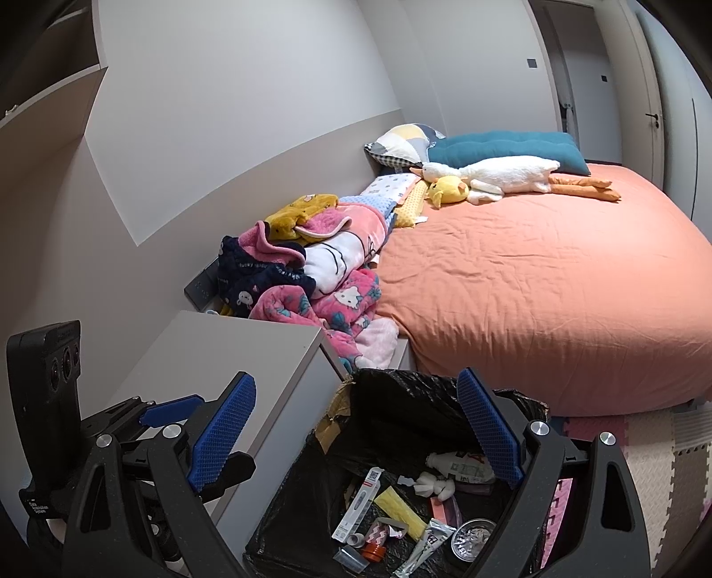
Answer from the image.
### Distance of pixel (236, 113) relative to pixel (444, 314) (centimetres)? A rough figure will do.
97

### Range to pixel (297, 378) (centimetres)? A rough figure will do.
35

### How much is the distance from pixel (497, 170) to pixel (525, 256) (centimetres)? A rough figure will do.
63

